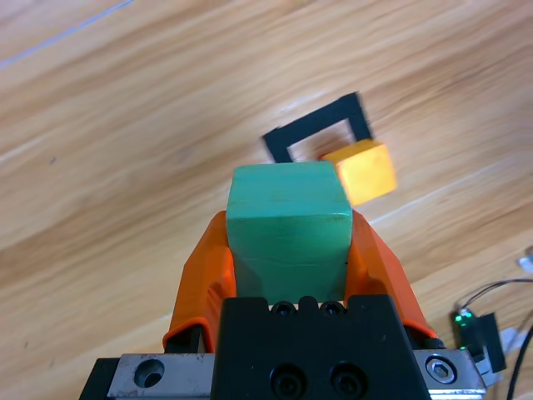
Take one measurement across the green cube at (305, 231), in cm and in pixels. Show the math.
Real size: about 4.6 cm
Edges: (227, 234), (352, 230)
Size in pixels = sqrt((352 - 227)^2 + (234 - 230)^2) = 125 px
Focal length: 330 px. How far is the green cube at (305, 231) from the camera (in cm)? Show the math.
Distance from the camera = focal length * real size / size in pixels = 330 * 4.6 / 125 = 12.1 cm
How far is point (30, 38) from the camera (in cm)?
28.1
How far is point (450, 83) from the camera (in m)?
0.319
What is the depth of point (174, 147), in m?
0.313
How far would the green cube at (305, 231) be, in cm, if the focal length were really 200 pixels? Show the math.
Distance from the camera = focal length * real size / size in pixels = 200 * 4.6 / 125 = 7.4 cm
